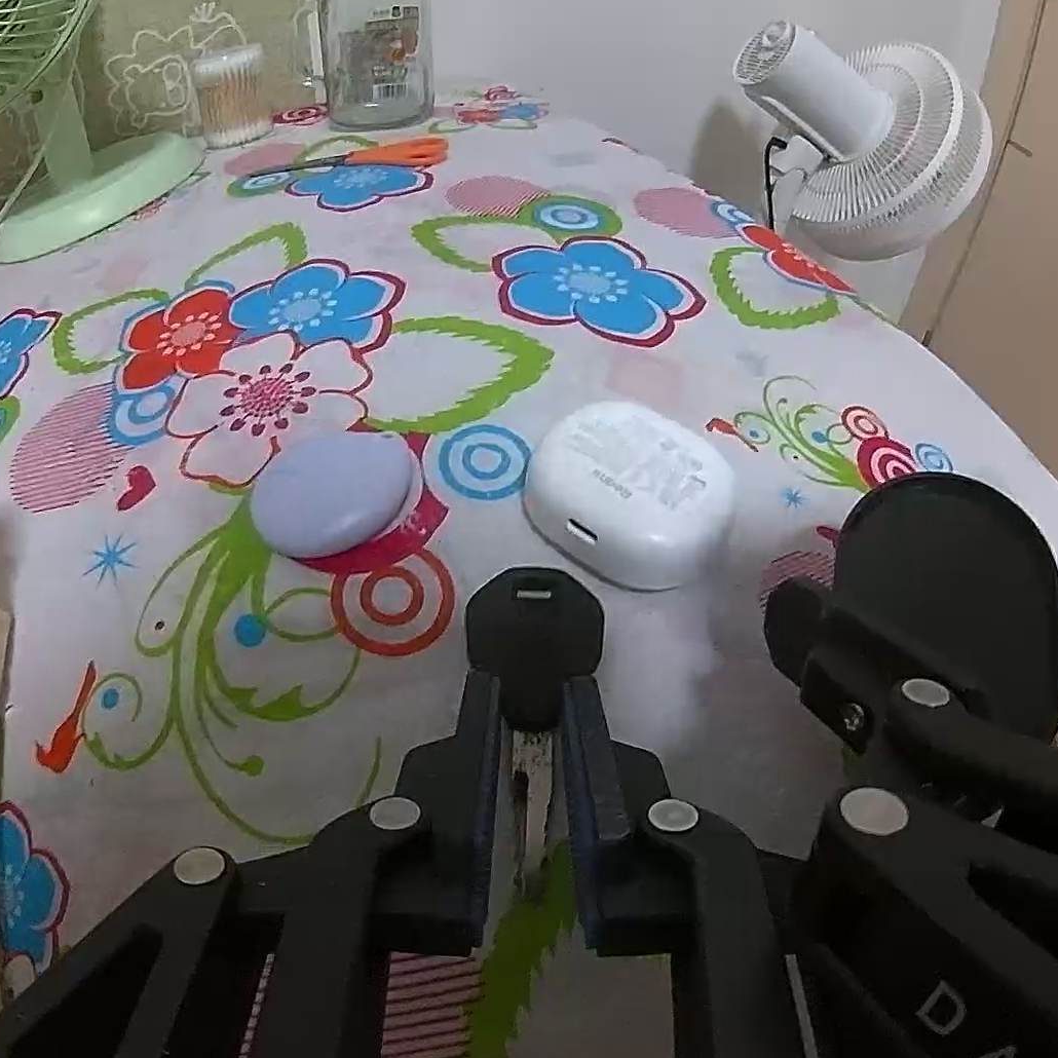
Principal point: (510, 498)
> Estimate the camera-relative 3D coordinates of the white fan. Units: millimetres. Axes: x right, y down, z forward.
(362, -396, 480)
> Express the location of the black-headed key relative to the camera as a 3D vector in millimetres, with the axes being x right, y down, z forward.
(3, 21, 128)
